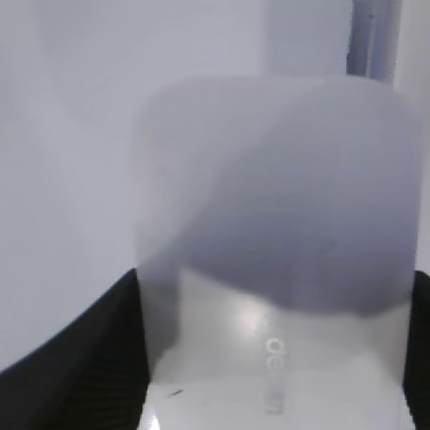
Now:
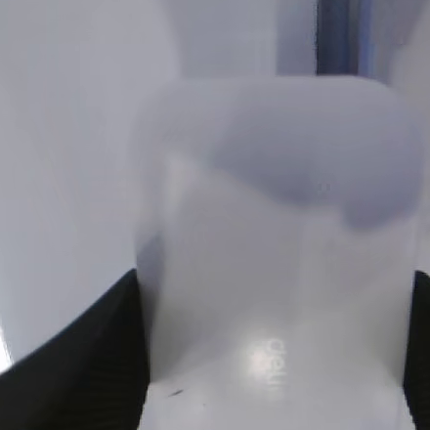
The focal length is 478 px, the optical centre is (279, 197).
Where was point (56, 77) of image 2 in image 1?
[193, 97]
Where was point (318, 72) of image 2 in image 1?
hidden
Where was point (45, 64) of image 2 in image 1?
[189, 88]
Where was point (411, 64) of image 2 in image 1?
[412, 115]
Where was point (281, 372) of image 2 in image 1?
moved
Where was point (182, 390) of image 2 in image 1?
moved
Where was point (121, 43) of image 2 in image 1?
[237, 81]
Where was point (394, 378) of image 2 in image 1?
moved
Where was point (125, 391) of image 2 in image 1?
on the gripper
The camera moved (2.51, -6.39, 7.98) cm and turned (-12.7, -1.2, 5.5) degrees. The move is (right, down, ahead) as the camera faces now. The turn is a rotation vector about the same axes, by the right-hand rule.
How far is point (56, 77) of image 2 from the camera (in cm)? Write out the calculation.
Same point in image 1: (193, 97)
Lens distortion: small
Corrected for the turn = (193, 97) rotated by (12.7, 1.2, -5.5) degrees = (182, -11)
Shift in x = 182 - 56 = 126 px
Pixels from centre = 182 - 279 = -97 px
Depth = (focal length * move right - pixels from centre * move ahead) / shift = (478 * 2.51 - (-97) * 7.98) / 126 = (1199.78 - (-774.06)) / 126 = 1973.84 / 126 = 15.7 cm
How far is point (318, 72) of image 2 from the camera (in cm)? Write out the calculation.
Same point in image 1: hidden, so can't triangulate
Estimated depth: about 16.2 cm
